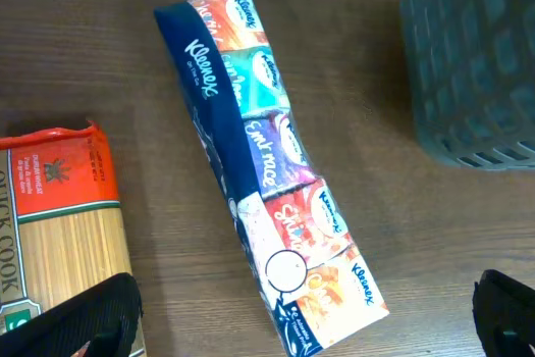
lateral and vertical TCP move to the long Kleenex tissue pack at (x=319, y=292) (cm; positive means right and down) ... [+0.4, +9.1]
fingertip distance (the orange spaghetti pack at (x=56, y=239)) (cm) ... 21.0
the long Kleenex tissue pack at (x=319, y=292) forward separation from the jaw tips along the tool axis (cm) ... 8.9
